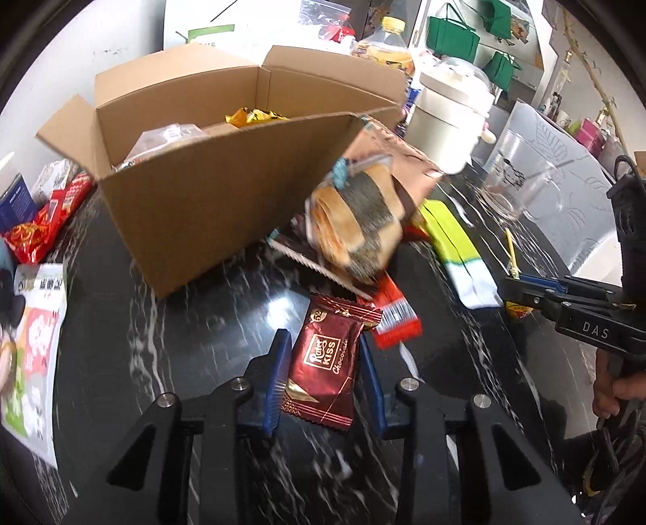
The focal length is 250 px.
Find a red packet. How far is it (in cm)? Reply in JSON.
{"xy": [400, 325], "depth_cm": 13.6}
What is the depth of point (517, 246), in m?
0.234
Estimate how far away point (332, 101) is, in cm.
22.7
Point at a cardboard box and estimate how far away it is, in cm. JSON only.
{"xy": [185, 208], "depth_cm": 10.2}
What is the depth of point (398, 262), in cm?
17.9
